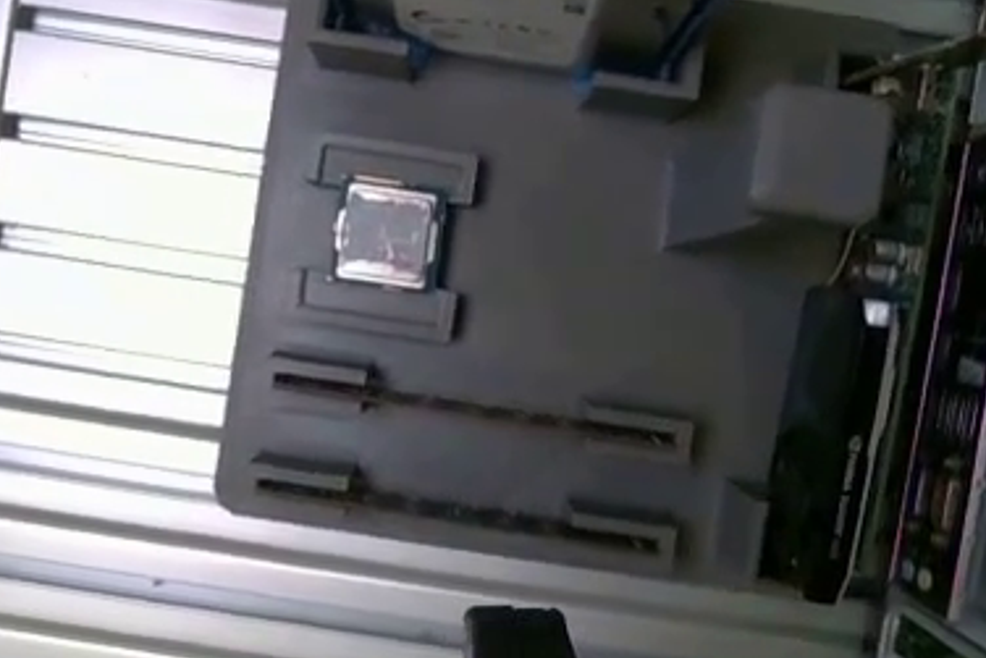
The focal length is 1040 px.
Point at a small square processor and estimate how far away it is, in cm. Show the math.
Pixel: (384, 224)
Edges: (337, 227), (439, 242)
Size in the image = √((439 - 337)² + (242 - 227)²) = 103 px
Physical size ≈ 3.5 cm
Distance from the camera = focal length × physical size / size in the image = 1040 × 3.5 / 103 = 35.3 cm
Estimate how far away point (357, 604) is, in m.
0.374
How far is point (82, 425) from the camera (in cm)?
37.4
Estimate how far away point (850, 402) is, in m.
0.292
